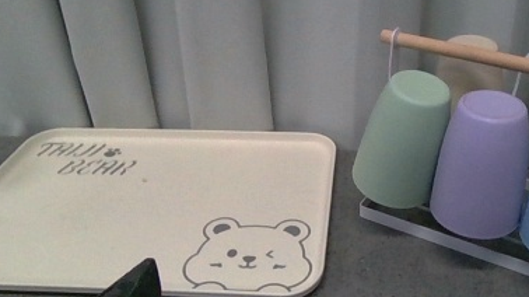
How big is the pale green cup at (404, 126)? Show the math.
Actual size ≈ 12.4 cm
Edges: (385, 204), (418, 70)
Apparent size = √((418 - 385)² + (204 - 70)²) = 138 px
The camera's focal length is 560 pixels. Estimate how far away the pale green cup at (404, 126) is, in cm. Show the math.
Distance from the camera = focal length · actual size / apparent size = 560 · 12.4 / 138 = 50.3 cm
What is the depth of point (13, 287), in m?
0.487
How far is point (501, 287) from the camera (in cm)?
48.6
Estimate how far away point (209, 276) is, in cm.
49.7
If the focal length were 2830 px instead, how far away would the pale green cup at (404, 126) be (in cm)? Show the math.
Distance from the camera = focal length · actual size / apparent size = 2830 · 12.4 / 138 = 254.3 cm
